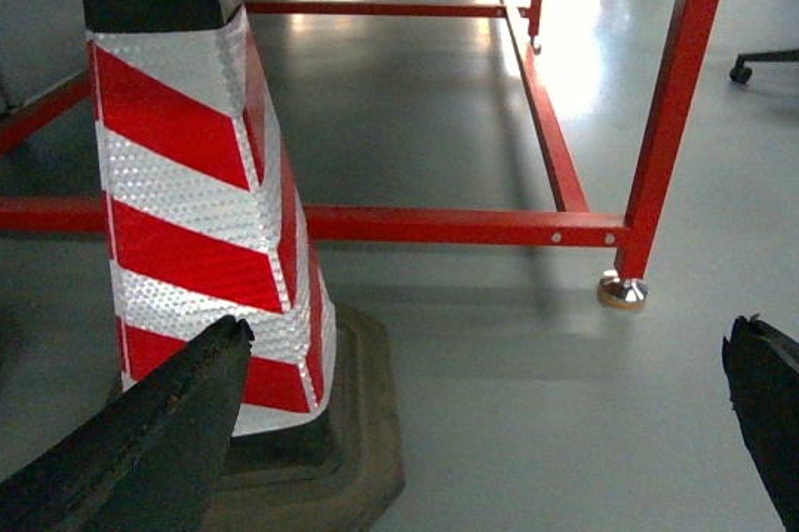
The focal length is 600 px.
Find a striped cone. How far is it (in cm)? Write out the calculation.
Location: (208, 239)
Endpoints: (100, 155), (280, 136)
Span in pixels = sqrt((280 - 100)^2 + (155 - 136)^2) = 181 px
Actual span: about 14.5 cm
Distance from the camera = focal length * actual span / span in pixels = 600 * 14.5 / 181 = 48.1 cm
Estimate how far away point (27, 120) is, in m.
1.24
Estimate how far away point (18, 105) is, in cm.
142.1
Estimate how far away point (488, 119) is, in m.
1.65
